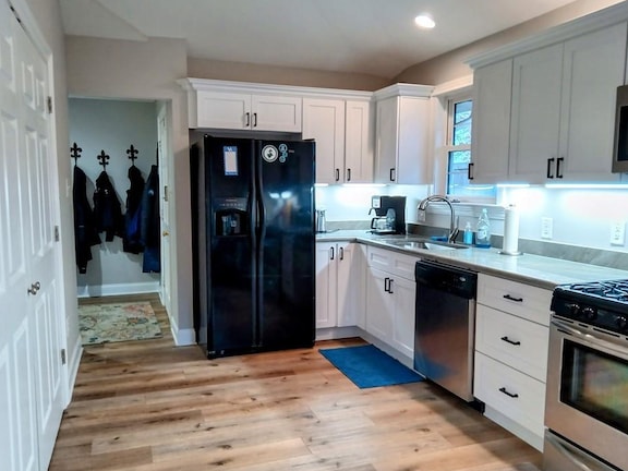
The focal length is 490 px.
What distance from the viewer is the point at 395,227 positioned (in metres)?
4.67

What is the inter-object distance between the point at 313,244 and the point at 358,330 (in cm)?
99

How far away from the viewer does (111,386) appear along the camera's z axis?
11.0ft

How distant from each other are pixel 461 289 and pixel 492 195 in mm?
1098

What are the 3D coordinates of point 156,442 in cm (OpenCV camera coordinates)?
(-84, 111, 263)

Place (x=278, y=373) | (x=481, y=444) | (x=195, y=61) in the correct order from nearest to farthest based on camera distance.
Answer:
(x=481, y=444) → (x=278, y=373) → (x=195, y=61)

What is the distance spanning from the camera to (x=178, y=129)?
159 inches

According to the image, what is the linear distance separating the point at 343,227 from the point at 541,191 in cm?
205

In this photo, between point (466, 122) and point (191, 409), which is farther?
point (466, 122)

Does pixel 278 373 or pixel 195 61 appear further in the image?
pixel 195 61

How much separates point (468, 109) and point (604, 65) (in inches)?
63.9

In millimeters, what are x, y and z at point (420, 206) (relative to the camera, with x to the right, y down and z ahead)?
(901, -245, 4188)

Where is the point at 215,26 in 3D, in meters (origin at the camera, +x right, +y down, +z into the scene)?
(-0.77, -1.63, 3.85)

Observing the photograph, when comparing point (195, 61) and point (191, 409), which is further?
point (195, 61)

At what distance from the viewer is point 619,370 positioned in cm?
202

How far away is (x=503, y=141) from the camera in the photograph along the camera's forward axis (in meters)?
3.10

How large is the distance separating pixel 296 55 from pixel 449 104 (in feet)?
4.61

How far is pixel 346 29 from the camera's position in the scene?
3986mm

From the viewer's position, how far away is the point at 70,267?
11.9 ft

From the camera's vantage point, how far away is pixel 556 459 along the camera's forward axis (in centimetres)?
231

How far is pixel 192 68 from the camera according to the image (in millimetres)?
4242

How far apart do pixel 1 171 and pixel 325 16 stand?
283 centimetres

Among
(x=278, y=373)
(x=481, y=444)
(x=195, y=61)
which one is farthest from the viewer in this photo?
(x=195, y=61)
